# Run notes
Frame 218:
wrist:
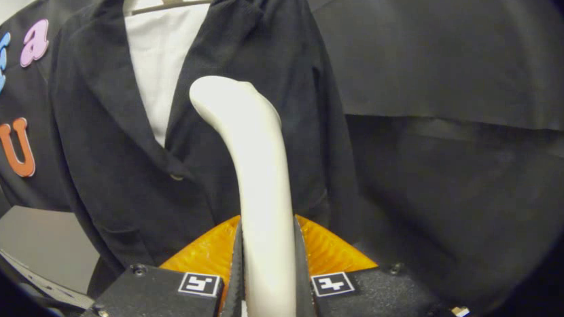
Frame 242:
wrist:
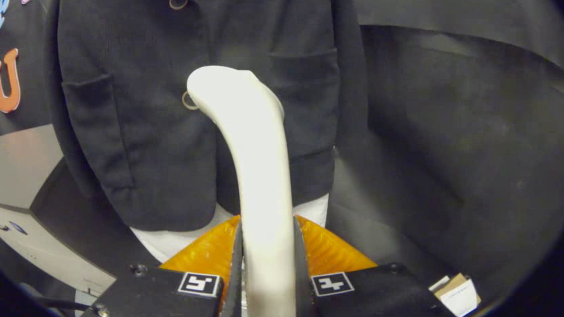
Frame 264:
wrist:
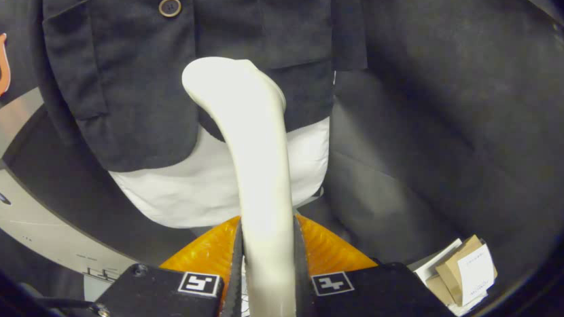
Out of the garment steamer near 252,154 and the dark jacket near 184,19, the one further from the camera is the dark jacket.
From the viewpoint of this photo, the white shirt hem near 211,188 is 29.9 centimetres away.
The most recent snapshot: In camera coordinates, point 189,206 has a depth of 30.8 centimetres.
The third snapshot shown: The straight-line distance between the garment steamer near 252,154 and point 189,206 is 23.4 centimetres.
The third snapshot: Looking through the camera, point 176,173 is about 26.1 centimetres away.
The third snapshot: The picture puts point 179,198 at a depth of 29.1 centimetres.
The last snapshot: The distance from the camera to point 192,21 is 15.6 centimetres.
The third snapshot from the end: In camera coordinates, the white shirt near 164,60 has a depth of 16.4 centimetres.
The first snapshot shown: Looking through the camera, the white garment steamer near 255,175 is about 12.5 centimetres away.
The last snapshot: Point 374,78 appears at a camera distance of 51.7 centimetres.
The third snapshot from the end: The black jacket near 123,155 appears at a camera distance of 18.4 centimetres.
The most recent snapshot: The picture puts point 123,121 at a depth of 18.8 centimetres.
